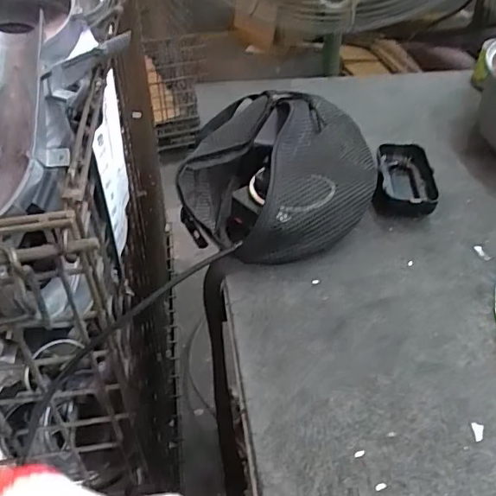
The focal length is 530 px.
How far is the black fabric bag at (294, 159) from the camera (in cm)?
53.9
